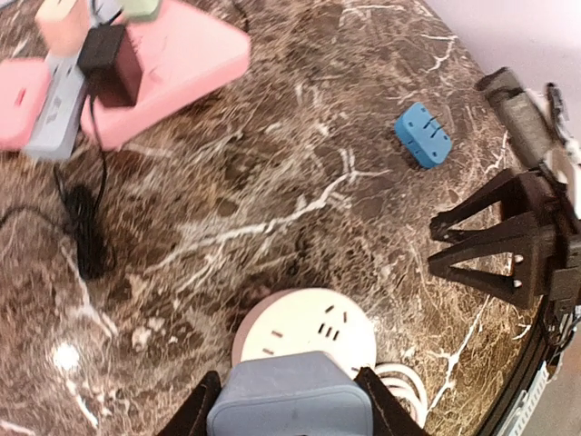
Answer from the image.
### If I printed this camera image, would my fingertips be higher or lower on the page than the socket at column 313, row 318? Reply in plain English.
In the camera image, the fingertips appear lower than the socket at column 313, row 318.

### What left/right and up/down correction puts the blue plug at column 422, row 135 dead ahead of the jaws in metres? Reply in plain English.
0.141m right and 0.047m up should do it.

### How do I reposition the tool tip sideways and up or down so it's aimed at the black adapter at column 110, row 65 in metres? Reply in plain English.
The move is 0.096m left and 0.107m up.

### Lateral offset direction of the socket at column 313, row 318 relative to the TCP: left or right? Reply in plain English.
Right, judging by the image.

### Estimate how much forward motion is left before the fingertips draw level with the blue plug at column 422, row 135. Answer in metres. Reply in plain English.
0.242m ahead.

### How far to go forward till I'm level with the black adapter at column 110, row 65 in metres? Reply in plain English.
Around 0.095m to go.

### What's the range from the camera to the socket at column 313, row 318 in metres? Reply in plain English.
Roughly 0.198m.

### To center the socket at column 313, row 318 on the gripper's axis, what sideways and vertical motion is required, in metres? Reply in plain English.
Move the gripper 0.018m right and 0.053m down.

